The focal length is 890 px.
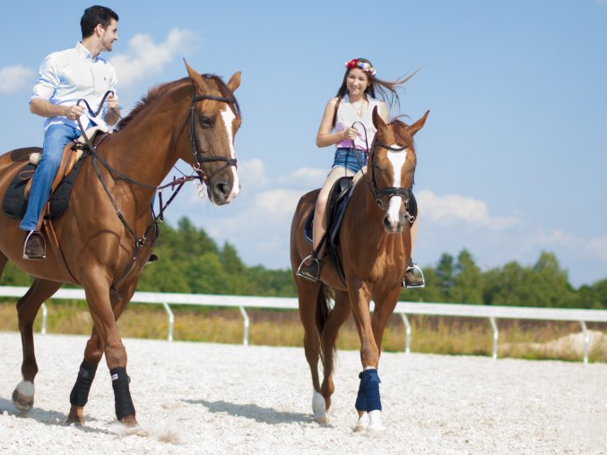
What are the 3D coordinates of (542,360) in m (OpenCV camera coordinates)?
(5.43, 3.02, 20.25)

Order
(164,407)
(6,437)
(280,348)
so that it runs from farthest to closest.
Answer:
(280,348) → (164,407) → (6,437)

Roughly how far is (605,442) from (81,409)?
5.10 meters

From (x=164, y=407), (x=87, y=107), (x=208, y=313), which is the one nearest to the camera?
(x=87, y=107)

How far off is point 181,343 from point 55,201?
13524mm

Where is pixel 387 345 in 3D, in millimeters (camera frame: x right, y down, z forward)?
(2063, 2886, 21804)

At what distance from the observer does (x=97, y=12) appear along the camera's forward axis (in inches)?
331

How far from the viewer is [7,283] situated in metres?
43.7

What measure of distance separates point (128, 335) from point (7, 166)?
49.2 feet

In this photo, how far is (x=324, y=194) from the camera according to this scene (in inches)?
371

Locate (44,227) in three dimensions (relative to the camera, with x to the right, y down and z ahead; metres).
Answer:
(-2.32, 0.00, 7.89)

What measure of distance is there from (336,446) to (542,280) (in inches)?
1961

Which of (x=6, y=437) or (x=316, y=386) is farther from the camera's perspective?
(x=316, y=386)

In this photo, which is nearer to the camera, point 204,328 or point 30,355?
point 30,355

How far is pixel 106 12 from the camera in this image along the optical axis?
8421 mm

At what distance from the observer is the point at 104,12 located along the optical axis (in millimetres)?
8414

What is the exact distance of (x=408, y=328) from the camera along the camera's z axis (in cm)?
2041

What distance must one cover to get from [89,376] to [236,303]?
14.5 m

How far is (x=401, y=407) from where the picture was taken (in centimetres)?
1099

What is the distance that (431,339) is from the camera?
2177 centimetres

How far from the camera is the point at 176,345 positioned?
2020 cm

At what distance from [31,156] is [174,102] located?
5.96ft
